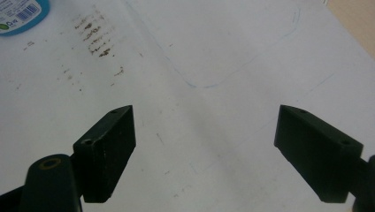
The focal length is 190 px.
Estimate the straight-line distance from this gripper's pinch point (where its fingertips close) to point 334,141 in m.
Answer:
0.063

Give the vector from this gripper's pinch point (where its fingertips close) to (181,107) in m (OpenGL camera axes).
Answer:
(-0.015, 0.005, -0.119)

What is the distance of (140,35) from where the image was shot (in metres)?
0.248

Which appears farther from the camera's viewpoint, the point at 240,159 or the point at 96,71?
the point at 96,71

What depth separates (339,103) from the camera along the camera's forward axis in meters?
0.224

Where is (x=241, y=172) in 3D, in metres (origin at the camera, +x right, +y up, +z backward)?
(0.062, -0.076, -0.217)

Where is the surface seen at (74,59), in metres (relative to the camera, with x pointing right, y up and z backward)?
(-0.147, 0.060, -0.248)

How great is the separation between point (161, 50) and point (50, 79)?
147 mm

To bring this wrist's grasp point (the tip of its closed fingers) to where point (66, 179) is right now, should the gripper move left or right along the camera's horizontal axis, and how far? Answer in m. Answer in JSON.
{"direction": "left", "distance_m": 0.044}

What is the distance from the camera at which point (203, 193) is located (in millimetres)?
216

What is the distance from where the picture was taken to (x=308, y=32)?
0.239 m

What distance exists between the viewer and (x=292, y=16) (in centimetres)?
24.3

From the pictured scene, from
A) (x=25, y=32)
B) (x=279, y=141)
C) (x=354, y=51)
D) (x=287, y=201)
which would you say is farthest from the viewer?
(x=25, y=32)

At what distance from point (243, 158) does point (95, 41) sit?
236 millimetres

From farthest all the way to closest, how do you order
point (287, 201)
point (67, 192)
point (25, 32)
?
point (25, 32), point (287, 201), point (67, 192)

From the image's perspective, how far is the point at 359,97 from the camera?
22.4 centimetres

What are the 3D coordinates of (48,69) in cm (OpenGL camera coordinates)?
(-18.0, 4.7, -24.7)

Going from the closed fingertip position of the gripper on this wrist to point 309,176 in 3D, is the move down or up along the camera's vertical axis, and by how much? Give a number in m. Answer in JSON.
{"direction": "down", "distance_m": 0.023}

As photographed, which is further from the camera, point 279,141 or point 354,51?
point 354,51

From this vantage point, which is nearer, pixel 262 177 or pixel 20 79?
pixel 262 177

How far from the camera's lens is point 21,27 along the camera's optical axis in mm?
249

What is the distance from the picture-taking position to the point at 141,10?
25.4 cm

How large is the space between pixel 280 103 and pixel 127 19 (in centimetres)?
22.0

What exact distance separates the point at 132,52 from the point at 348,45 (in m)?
0.269

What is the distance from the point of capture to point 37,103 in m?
0.241

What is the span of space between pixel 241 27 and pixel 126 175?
23.0cm

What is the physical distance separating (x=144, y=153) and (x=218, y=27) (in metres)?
0.181
